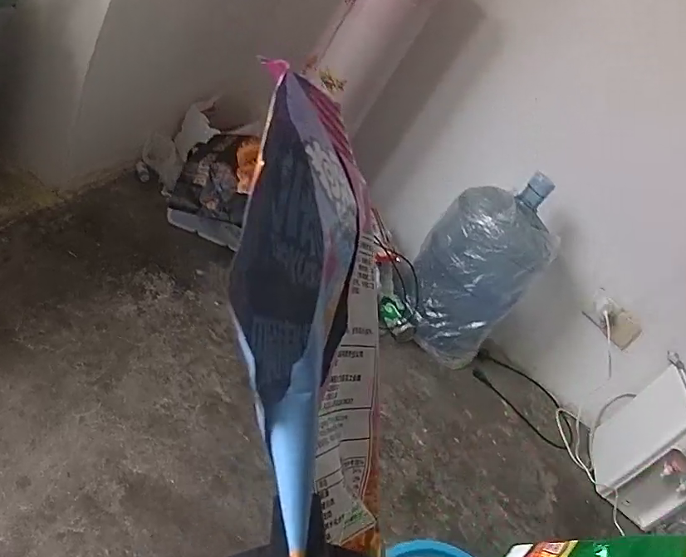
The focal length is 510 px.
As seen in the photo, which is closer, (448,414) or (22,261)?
(22,261)

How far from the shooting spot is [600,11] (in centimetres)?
100.8

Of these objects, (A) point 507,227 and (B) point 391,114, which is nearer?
(A) point 507,227

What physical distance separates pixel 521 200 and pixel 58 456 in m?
1.044

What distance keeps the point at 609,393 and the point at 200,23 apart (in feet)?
4.717

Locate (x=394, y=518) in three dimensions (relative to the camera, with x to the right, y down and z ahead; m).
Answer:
(0.092, 0.388, 0.770)

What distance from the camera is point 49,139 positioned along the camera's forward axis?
3.012 feet

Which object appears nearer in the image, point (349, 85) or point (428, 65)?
point (349, 85)

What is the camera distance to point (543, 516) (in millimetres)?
977

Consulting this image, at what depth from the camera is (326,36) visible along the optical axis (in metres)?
1.066

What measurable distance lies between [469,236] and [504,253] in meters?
0.085

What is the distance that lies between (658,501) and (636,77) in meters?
1.102

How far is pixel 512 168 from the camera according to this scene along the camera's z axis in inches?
48.53

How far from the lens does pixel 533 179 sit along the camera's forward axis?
43.08 inches

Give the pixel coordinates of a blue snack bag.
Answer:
[298,296]

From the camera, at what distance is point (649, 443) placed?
1101 mm

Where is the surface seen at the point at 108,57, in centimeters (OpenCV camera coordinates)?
(-43.3, -45.7, 86.2)

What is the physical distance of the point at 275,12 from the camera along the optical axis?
126.9 centimetres
